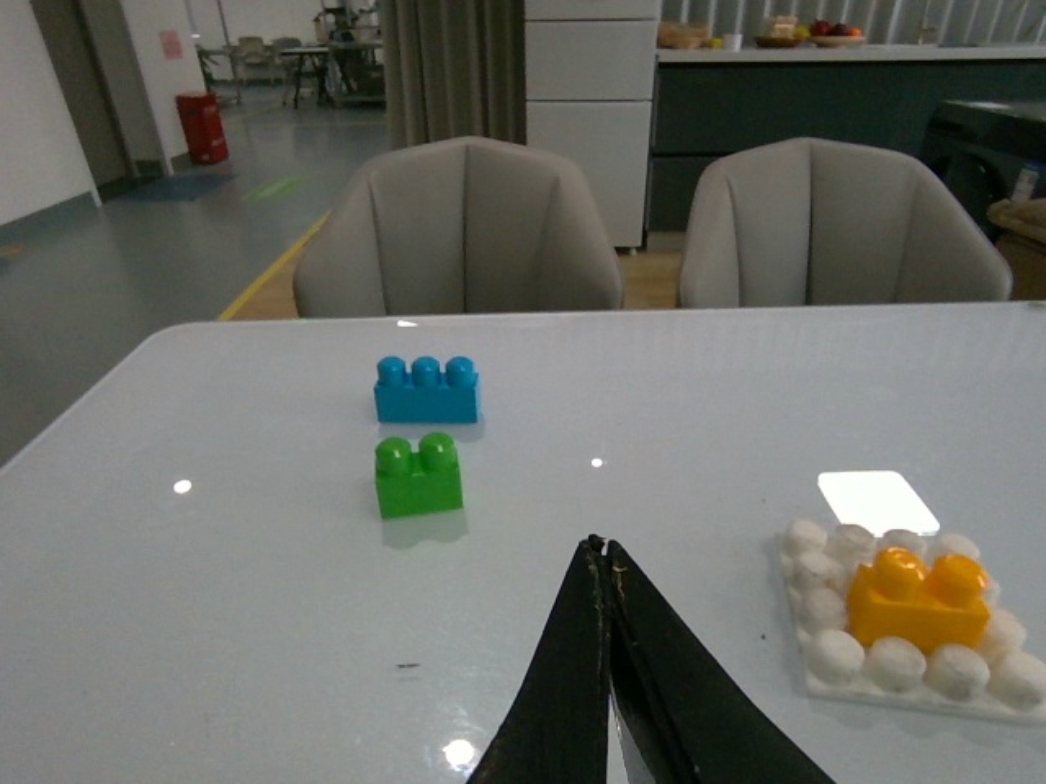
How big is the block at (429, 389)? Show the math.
Physical span ~ 9.6 cm
Edge pixels: (375, 389), (479, 389)
Span in the image = 479 - 375 = 104 px
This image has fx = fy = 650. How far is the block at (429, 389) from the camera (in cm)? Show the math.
Distance from the camera = focal length * physical span / span in the image = 650 * 9.6 / 104 = 60.0 cm
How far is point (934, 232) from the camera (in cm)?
91.6
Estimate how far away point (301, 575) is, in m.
0.457
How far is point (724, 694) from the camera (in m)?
0.069
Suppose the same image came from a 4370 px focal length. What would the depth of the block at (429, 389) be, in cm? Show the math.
Distance from the camera = focal length * physical span / span in the image = 4370 * 9.6 / 104 = 403.4 cm
